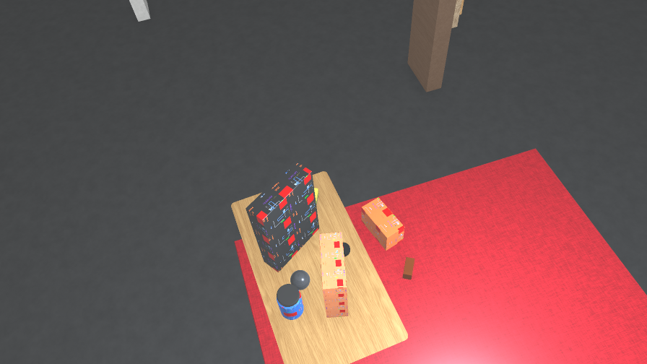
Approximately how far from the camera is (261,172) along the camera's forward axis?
2.744 m

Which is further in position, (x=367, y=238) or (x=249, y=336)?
(x=249, y=336)

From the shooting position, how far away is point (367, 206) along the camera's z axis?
1.481 metres

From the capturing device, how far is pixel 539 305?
1357 mm

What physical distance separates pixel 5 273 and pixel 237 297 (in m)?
1.181

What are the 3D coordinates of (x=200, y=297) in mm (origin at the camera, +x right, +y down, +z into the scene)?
(-572, 538, 2340)

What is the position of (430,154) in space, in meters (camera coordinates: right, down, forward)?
(0.585, -0.148, 2.746)

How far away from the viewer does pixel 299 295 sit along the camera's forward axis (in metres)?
1.306

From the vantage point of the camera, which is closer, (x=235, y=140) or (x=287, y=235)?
(x=287, y=235)

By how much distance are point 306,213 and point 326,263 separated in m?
0.197

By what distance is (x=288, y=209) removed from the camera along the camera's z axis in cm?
130.3

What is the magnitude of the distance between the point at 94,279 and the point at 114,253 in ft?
0.511

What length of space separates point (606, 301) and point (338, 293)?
73.4 centimetres

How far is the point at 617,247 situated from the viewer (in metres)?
2.361

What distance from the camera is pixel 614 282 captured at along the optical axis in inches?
54.40

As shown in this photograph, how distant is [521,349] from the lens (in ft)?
4.240

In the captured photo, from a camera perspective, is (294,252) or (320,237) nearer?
(320,237)

